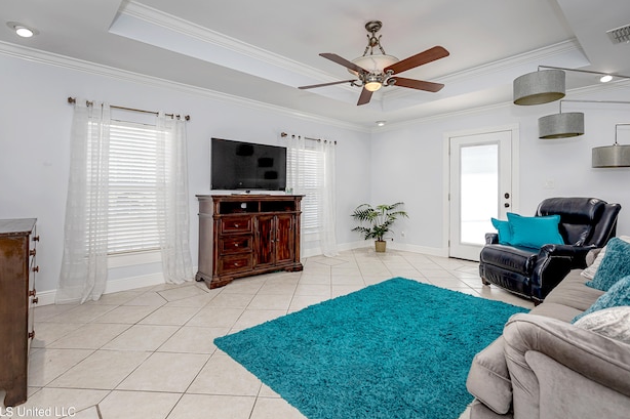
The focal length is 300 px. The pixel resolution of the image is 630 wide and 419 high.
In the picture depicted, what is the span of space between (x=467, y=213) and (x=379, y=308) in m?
2.99

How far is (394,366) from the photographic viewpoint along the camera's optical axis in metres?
1.87

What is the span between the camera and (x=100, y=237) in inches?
126

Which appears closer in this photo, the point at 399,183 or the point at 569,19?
the point at 569,19

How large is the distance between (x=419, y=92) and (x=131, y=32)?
11.9 feet

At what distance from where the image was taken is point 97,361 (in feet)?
6.50

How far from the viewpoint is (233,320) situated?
2629mm

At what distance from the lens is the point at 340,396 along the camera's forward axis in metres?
1.59

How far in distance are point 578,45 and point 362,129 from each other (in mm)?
3436

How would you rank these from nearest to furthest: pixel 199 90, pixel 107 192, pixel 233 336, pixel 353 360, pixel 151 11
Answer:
pixel 353 360, pixel 233 336, pixel 151 11, pixel 107 192, pixel 199 90

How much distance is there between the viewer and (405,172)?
18.8ft

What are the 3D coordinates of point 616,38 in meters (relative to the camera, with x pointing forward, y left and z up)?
(2.62, -2.63, 1.49)

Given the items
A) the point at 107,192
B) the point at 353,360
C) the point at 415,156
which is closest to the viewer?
the point at 353,360

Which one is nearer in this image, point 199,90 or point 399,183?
point 199,90

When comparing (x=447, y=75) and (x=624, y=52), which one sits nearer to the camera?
(x=624, y=52)

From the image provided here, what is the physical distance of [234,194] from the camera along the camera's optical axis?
13.4ft

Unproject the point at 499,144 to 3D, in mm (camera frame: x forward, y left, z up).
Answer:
(4567, -2805, 982)

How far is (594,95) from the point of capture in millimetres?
3776

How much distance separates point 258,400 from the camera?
1.61 metres

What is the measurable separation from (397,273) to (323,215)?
170cm

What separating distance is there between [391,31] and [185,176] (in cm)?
287

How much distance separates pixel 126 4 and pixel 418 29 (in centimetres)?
268

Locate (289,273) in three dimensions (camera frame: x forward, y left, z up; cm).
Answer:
(423, 35, -90)
